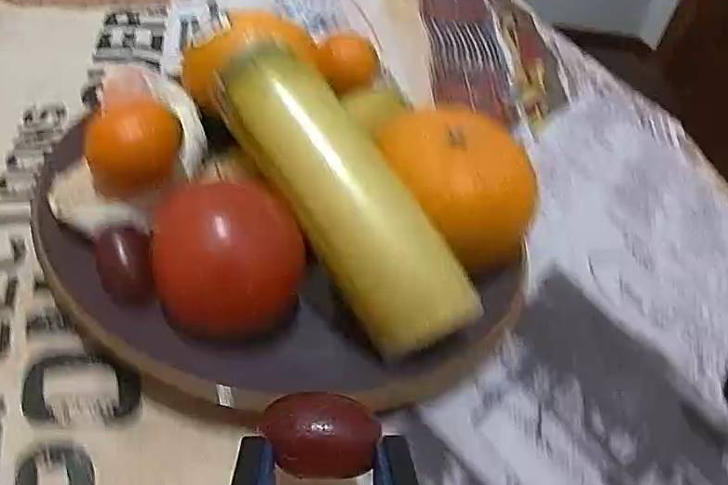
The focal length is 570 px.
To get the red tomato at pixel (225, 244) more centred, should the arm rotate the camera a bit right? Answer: no
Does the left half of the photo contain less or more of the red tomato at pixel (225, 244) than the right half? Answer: more
